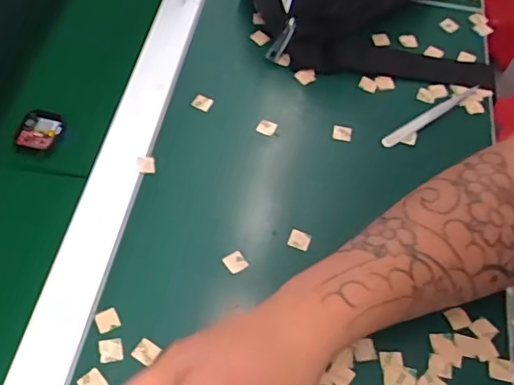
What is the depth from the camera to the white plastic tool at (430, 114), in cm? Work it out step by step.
Edge pixels: (382, 146), (477, 87)
Physical size across the line of sight ≈ 10.4 cm
Apparent size = √((477 − 382)² + (146 − 87)²) = 112 px
Focal length ≈ 560 px
Depth = focal length × physical size ÷ apparent size = 560 × 10.4 ÷ 112 = 52.0 cm
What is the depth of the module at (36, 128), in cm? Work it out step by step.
Edge pixels: (19, 126), (61, 136)
Physical size across the line of sight ≈ 3.8 cm
Apparent size = √((61 − 19)² + (136 − 126)²) = 43 px
Depth = focal length × physical size ÷ apparent size = 560 × 3.8 ÷ 43 = 49.5 cm
